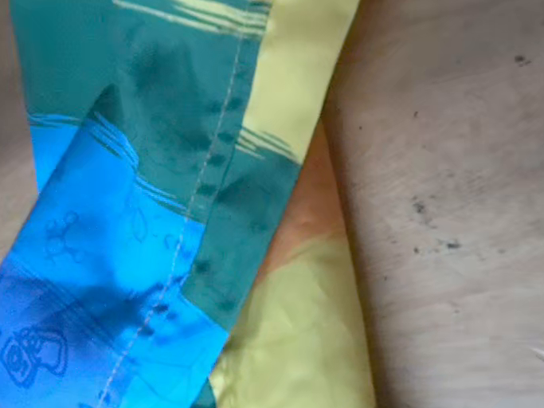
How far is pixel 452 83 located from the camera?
17.2 cm

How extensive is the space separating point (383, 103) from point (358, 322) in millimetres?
66

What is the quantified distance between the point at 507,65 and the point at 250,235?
8.6 cm

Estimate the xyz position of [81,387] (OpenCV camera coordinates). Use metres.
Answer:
(-0.066, 0.060, 0.175)

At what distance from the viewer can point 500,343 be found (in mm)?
160

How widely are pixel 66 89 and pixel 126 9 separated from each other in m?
0.05

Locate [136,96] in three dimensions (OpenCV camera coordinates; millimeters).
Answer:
(-42, -30, 170)

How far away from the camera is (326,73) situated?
0.16m

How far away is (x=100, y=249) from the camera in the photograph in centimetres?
18.0

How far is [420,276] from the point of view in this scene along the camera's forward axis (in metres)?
0.17

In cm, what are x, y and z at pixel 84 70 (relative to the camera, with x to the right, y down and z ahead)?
(-6.9, -4.4, 20.0)

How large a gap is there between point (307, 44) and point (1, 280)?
139mm

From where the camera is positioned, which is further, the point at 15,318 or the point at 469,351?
the point at 15,318

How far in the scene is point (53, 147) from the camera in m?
0.22

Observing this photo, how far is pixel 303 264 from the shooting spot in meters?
0.16

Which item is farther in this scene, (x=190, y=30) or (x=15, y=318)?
(x=15, y=318)

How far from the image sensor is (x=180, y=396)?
0.558 feet

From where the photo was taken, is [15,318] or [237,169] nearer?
[237,169]

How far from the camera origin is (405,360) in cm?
17.1

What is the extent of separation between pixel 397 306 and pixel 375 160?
0.04 metres

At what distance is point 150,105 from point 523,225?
0.12 metres
